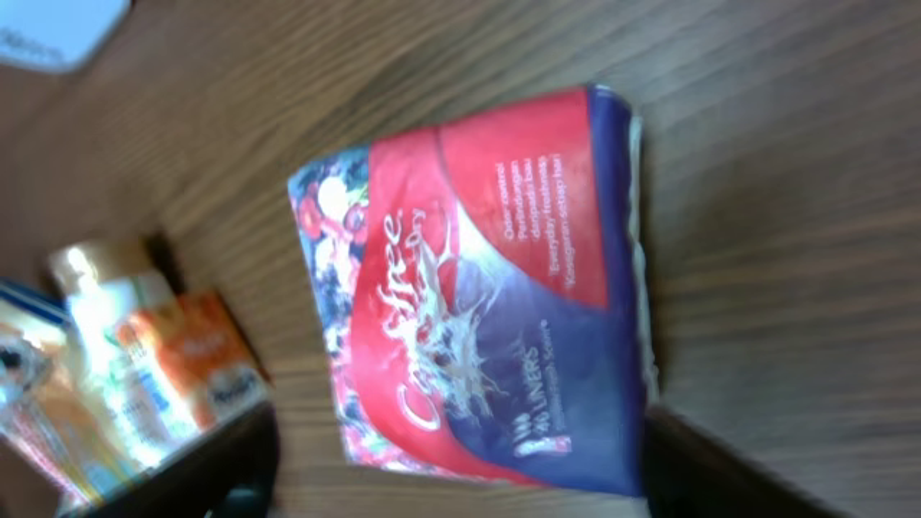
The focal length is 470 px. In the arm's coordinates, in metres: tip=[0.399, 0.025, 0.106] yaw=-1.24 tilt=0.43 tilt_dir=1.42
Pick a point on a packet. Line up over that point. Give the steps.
Packet: pixel (468, 217)
Spot straight below the gripper: (525, 329)
Error right in the image ~ -0.020 m
Error up in the image ~ 0.033 m
Image right, in the arm's axes = (cos(yaw), sin(yaw)) = (cos(-1.24), sin(-1.24)) = (0.325, -0.946)
Image up, in the arm's axes = (-sin(yaw), cos(yaw)) = (0.946, 0.325)
Move = error right * image right + error up * image up = -0.020 * (0.325, -0.946) + 0.033 * (0.946, 0.325) = (0.025, 0.030) m
Target = tip + move = (0.399, 0.025) + (0.025, 0.030) = (0.424, 0.055) m
Distance to move = sqrt(0.025**2 + 0.030**2) = 0.039 m
Already lined up (within 0.02 m)? 0.039 >= 0.02, so no
